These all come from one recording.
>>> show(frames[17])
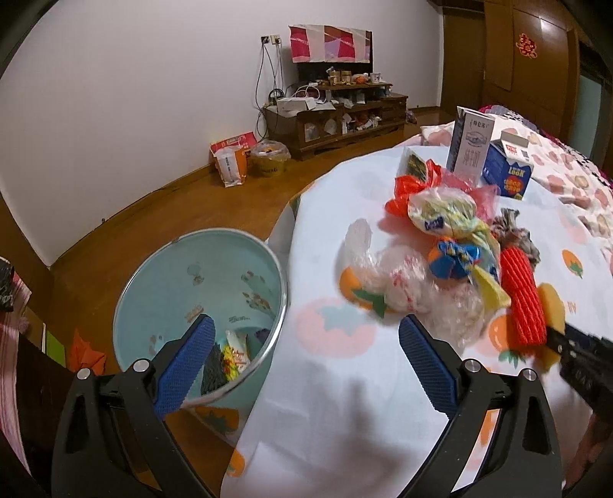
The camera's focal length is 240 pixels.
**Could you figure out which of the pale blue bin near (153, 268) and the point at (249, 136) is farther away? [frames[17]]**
The point at (249, 136)

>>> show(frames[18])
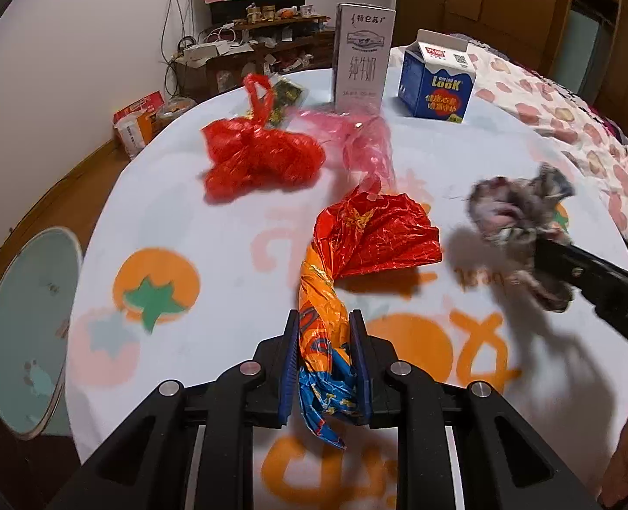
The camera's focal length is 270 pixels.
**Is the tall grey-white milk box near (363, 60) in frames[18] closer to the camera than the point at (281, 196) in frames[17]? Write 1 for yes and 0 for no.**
1

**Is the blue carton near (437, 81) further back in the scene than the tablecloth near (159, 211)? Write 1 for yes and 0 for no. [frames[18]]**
1

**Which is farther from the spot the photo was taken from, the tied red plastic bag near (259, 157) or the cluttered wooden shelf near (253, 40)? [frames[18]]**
The cluttered wooden shelf

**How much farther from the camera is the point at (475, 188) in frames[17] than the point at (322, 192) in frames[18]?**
0.04 metres

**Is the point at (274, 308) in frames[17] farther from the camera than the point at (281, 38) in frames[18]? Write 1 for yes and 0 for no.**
0

